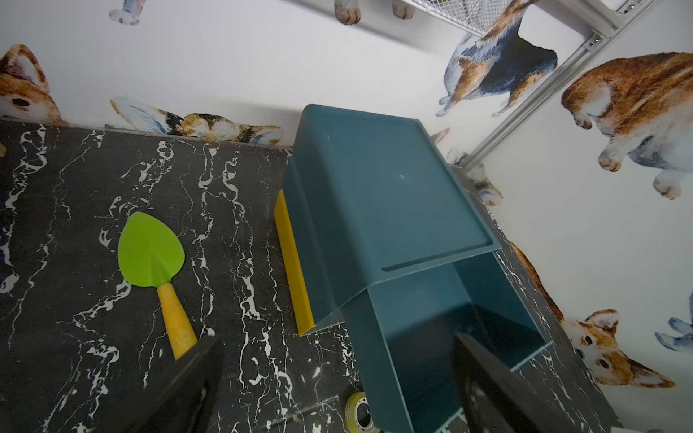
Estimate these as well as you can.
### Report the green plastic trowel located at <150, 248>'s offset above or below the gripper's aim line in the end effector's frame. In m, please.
You'd move 0.107 m down.

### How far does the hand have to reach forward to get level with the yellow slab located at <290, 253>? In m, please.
0.233 m forward.

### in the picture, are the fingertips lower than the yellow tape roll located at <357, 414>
No.

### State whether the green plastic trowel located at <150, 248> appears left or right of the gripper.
Left, as far as I can tell.

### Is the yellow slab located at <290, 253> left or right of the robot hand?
Should be left.

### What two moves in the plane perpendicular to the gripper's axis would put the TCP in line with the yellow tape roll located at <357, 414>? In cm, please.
You'd move 2.6 cm right and 29.2 cm down.

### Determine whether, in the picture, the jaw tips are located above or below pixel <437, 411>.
In the picture, the jaw tips are above pixel <437, 411>.

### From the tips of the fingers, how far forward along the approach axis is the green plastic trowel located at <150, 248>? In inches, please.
Still 8.5 in.

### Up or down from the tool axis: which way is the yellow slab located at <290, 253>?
You'd move down.

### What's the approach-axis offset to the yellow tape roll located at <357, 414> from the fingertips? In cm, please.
Approx. 11.6 cm.

